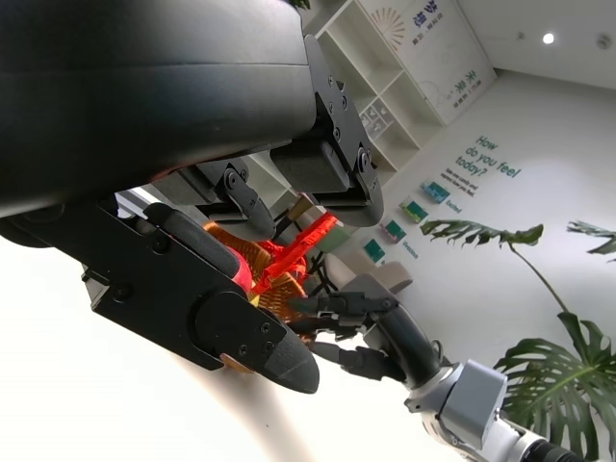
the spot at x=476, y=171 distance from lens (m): 3.38
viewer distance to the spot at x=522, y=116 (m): 3.34
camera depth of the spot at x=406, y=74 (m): 3.63
